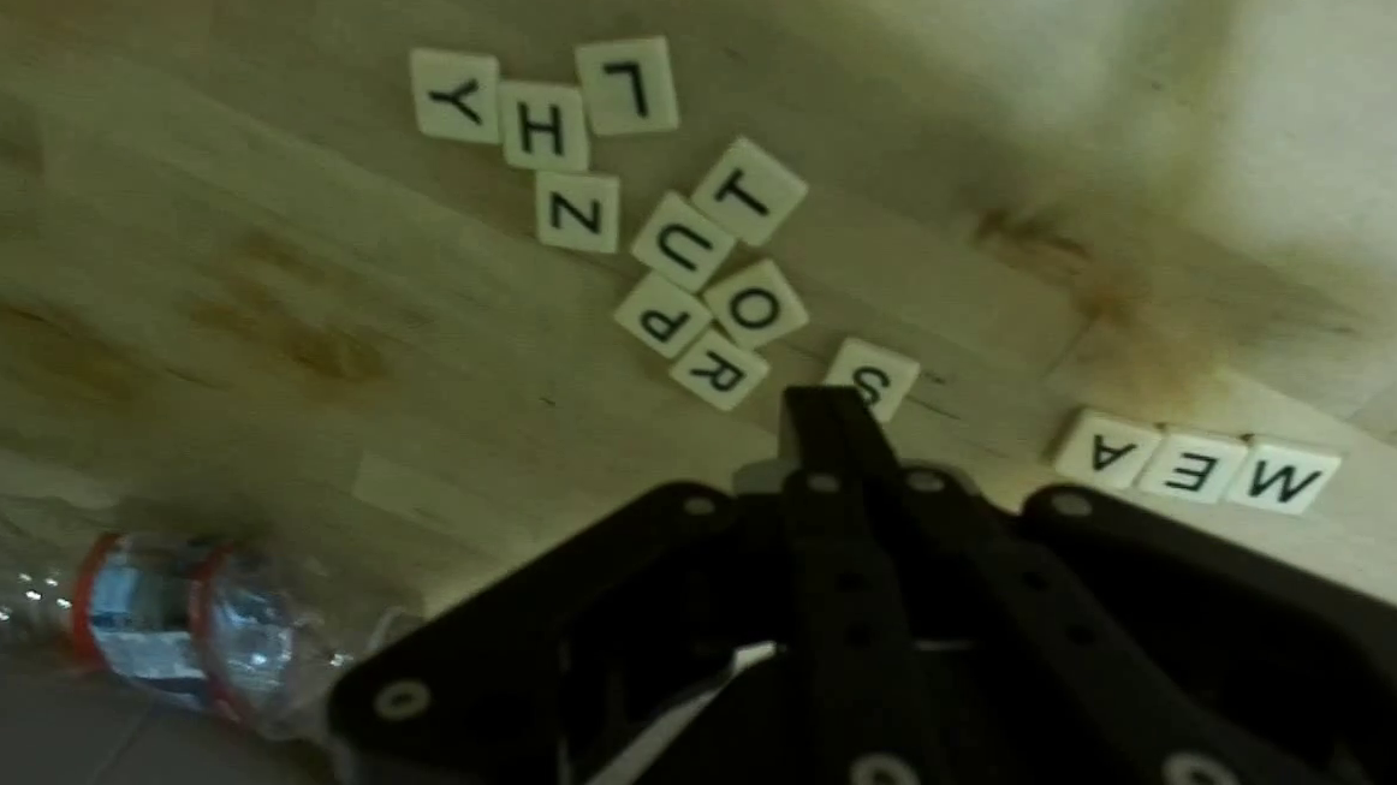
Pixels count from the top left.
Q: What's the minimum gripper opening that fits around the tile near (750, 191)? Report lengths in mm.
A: roughly 19 millimeters
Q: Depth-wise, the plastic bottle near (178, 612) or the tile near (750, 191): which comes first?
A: the tile
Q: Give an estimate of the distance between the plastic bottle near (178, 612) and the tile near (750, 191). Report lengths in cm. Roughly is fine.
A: roughly 21 centimeters
